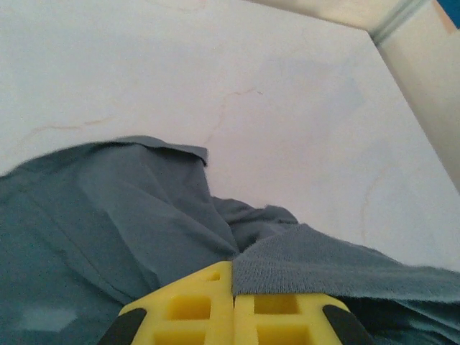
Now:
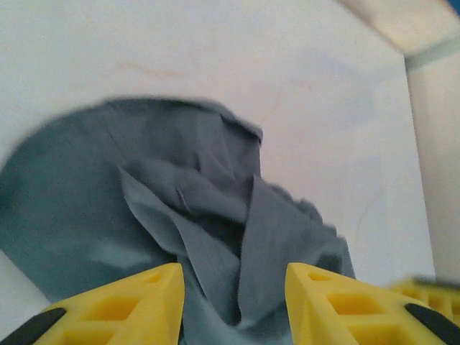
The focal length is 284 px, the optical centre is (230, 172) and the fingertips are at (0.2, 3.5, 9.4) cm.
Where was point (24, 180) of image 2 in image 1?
out of view
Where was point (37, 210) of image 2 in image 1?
out of view
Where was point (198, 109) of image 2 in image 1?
[117, 147]
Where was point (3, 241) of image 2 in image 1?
out of view
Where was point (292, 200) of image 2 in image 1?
[253, 211]
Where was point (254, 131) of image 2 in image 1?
[191, 151]
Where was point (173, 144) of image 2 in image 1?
[95, 189]
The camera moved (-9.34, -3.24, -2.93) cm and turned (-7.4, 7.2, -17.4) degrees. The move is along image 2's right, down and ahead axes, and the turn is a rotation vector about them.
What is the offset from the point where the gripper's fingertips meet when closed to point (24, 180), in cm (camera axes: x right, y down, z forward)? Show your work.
Same point in image 1: out of view, so can't triangulate
Depth ≈ 20.3 cm
Right of the camera ≈ -15.0 cm
Down from the camera ≈ 0.6 cm
Offset = (right, down, depth) - fingertips = (-15.0, 0.6, 20.3) - (0.2, 3.5, 9.4) = (-15.2, -2.9, 10.9) cm
Between the fingers? no
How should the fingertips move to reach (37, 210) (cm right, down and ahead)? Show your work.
Same point in image 1: out of view, so can't triangulate
Depth ≈ 20.0 cm
Right of the camera ≈ -13.8 cm
Down from the camera ≈ 2.8 cm
Offset = (right, down, depth) - fingertips = (-13.8, 2.8, 20.0) - (0.2, 3.5, 9.4) = (-14.0, -0.7, 10.6) cm
Between the fingers? no
